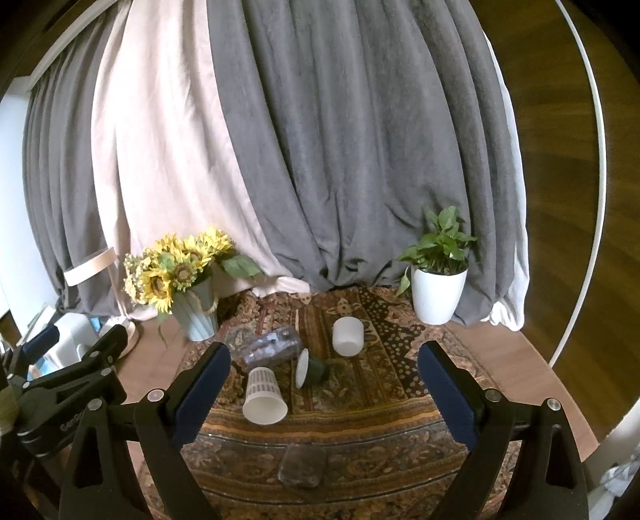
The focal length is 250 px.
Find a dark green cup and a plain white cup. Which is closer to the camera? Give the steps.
Dark green cup: at (311, 367), depth ≈ 41.8 cm
Plain white cup: at (348, 336), depth ≈ 49.7 cm
Comparison: 41.8 < 49.7
Answer: dark green cup
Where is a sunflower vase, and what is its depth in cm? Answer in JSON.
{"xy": [180, 280], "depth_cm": 44.4}
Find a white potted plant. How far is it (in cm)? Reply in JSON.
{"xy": [438, 280], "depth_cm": 49.9}
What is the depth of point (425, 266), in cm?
52.0
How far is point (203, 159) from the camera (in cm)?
50.0
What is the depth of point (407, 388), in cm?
41.2
